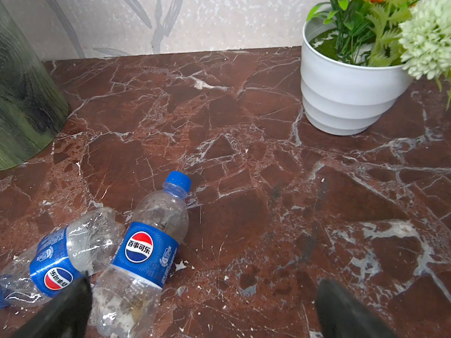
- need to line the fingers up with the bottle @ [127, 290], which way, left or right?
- Left
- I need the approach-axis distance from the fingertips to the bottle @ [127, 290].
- 3.0 in
